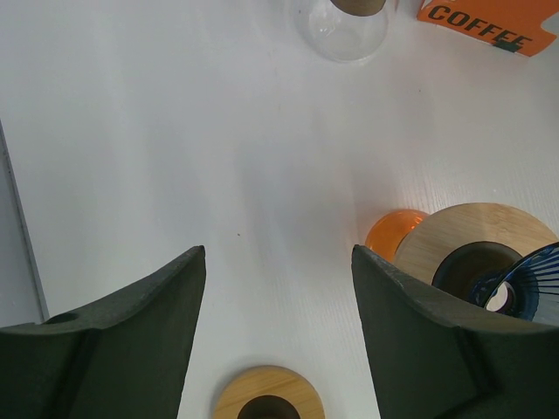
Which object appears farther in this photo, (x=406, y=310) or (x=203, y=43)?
(x=203, y=43)

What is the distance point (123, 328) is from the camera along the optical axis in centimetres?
7.3

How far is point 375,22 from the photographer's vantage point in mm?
353

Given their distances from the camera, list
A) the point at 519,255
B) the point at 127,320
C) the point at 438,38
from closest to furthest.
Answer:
the point at 127,320
the point at 519,255
the point at 438,38

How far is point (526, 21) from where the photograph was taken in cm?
29.8

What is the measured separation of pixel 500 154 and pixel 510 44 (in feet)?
0.36

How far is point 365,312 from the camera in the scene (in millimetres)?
128

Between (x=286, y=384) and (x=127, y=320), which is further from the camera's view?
(x=286, y=384)

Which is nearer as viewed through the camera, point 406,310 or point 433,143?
point 406,310

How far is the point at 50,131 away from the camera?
0.36m

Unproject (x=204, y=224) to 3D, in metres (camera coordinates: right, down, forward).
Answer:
(-0.082, 0.013, 0.360)

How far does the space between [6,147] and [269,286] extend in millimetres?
320

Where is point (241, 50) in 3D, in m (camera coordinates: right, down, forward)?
(-0.043, -0.170, 0.355)

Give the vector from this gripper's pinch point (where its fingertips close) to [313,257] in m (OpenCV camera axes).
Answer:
(0.034, 0.030, 0.210)

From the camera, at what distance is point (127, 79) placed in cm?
35.8

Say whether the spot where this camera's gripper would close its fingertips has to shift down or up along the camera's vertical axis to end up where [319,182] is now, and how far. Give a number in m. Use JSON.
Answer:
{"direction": "up", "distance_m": 0.049}

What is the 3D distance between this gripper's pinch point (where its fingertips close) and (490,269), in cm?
14.3

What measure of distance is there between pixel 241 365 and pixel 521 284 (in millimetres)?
275

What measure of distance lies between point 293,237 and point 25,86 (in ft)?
1.07

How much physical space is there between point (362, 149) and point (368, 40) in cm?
11.4

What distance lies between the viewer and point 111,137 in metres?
0.36

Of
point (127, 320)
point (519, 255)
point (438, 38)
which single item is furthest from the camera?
point (438, 38)

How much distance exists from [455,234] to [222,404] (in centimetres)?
29.1

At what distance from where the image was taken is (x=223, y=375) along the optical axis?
0.36 metres

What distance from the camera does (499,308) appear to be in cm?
21.6

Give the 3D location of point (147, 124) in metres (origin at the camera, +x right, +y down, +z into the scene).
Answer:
(-0.143, -0.093, 0.358)

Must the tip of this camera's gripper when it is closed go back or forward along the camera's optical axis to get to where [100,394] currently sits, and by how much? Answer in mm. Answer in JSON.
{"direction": "back", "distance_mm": 83}
